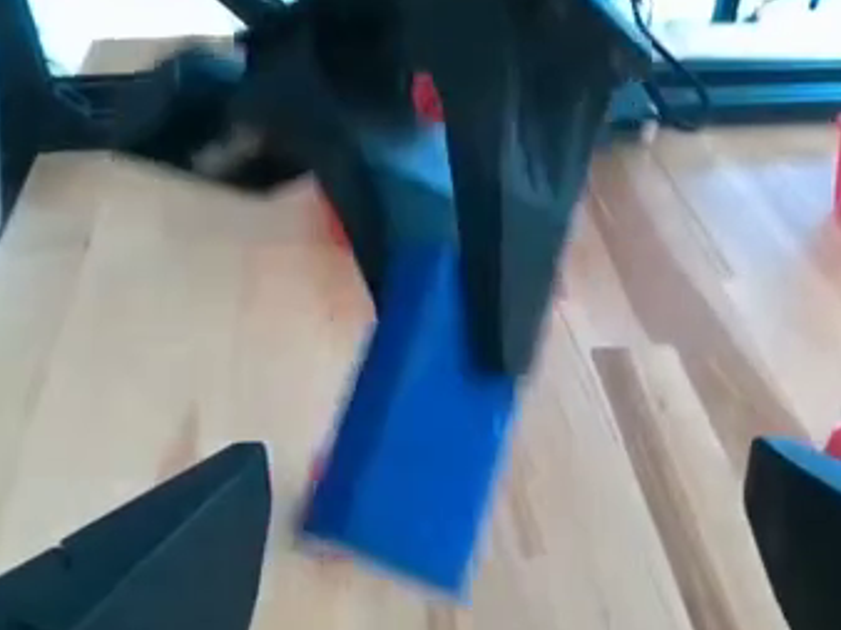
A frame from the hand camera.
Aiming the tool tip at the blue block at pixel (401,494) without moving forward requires 0.019 m left and 0.023 m down.
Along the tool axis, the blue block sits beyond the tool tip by 0.030 m.
